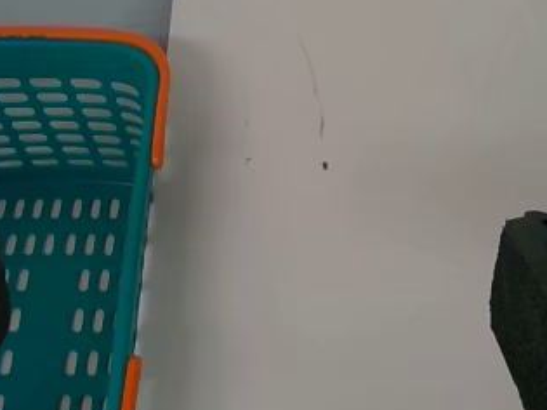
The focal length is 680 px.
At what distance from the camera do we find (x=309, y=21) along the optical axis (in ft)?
1.859

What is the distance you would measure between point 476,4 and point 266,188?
0.252 meters

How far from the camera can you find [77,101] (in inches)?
22.58

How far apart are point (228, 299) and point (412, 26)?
0.278m

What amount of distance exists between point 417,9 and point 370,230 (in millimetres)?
212

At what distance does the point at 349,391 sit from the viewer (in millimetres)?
433

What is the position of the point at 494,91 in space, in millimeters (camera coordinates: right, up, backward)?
(176, 91, -531)

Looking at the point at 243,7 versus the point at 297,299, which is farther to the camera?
the point at 243,7

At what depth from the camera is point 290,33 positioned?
1.842 feet

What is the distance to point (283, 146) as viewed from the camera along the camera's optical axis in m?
0.514

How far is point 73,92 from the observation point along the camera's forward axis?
0.564 m

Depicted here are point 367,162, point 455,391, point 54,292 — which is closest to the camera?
point 455,391

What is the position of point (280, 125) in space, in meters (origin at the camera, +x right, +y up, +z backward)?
(0.006, 0.061, -0.522)

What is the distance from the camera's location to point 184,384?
17.26 inches

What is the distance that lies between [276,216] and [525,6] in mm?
291

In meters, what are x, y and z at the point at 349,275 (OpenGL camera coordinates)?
(0.053, -0.048, -0.468)

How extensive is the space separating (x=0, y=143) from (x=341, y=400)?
1.273 feet

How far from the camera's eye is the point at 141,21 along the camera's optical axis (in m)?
0.699

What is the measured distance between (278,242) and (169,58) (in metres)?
0.187

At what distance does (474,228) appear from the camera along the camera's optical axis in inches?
18.92

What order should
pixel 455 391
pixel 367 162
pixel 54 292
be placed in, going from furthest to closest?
pixel 54 292
pixel 367 162
pixel 455 391

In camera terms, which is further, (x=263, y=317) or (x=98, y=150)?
(x=98, y=150)

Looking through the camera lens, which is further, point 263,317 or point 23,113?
point 23,113
